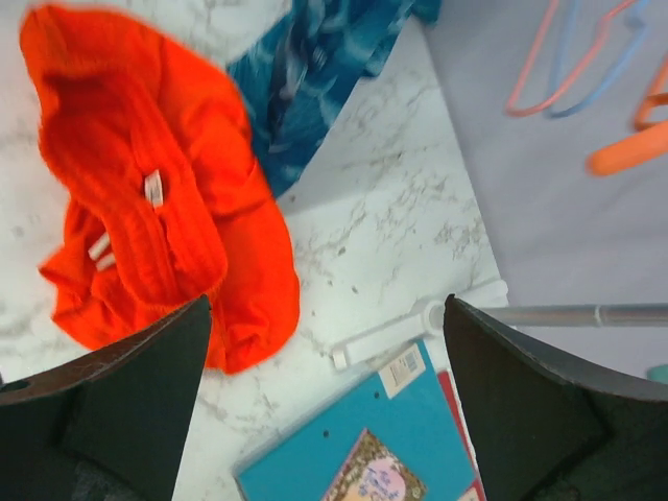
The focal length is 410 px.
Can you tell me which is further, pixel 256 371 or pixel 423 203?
pixel 423 203

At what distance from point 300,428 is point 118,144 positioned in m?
0.368

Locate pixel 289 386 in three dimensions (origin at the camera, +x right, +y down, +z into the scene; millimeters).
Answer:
(-51, 164, 493)

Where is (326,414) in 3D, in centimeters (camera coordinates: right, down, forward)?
(-0.7, 19.8, 49.2)

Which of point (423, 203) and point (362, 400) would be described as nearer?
point (362, 400)

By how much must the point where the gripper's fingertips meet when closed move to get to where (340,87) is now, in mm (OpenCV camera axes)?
(9, -156, 186)

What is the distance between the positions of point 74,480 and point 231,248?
1.212 feet

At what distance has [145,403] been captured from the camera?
96 mm

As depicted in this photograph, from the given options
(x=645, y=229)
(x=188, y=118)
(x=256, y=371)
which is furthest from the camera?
(x=645, y=229)

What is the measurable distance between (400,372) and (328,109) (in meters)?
0.370

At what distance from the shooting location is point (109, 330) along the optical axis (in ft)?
1.275

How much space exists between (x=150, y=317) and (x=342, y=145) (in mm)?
349

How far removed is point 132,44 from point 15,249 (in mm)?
229

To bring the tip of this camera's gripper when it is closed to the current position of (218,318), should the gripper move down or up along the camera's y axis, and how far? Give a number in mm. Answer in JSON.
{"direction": "down", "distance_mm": 46}

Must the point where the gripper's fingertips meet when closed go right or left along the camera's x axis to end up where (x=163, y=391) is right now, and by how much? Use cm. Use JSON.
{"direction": "left", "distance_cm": 4.2}

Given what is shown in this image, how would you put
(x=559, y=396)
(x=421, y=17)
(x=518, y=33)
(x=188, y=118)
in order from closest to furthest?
(x=559, y=396)
(x=188, y=118)
(x=518, y=33)
(x=421, y=17)

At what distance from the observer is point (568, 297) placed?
2.196ft

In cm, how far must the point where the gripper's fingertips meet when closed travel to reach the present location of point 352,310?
41.4

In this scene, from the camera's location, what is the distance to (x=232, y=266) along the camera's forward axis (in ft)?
1.431

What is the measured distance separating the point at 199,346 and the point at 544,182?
2.136 ft

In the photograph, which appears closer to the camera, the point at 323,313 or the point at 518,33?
the point at 323,313

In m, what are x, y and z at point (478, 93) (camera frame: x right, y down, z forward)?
(0.248, -0.267, 0.686)

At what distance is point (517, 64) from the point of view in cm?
62.2

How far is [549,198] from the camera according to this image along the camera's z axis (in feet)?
2.120

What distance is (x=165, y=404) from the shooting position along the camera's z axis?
4.23 inches

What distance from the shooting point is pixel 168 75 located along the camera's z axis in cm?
42.3

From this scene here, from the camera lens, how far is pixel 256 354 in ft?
1.485
